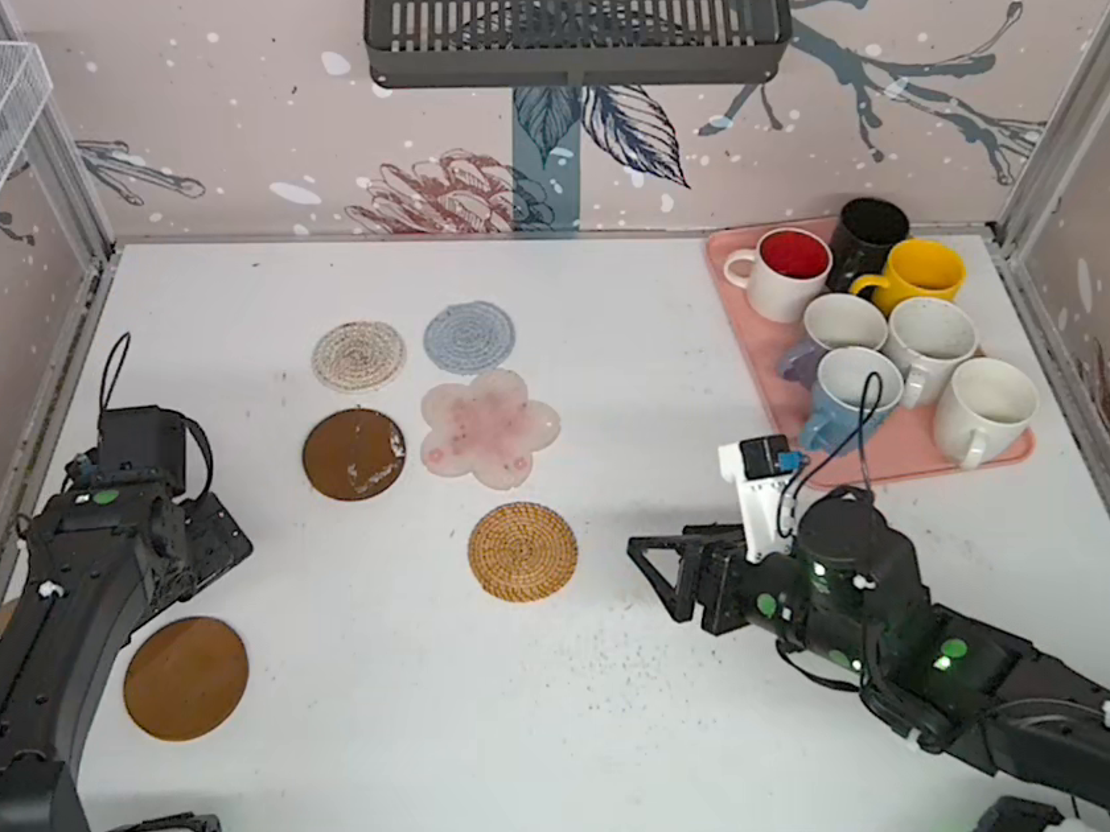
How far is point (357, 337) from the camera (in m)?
1.130
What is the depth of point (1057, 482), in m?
1.013
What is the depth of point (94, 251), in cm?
125.5
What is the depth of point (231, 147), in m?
1.167
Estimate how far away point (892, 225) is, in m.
1.114
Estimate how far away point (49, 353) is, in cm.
117.7
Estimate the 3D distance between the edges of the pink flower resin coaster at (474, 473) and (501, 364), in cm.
13.6
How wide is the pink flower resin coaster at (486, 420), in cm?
14.8
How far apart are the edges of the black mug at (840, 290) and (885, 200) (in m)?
0.125
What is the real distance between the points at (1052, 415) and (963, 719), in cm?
60.8
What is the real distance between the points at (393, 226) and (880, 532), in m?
0.804
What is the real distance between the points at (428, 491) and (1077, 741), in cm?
62.1
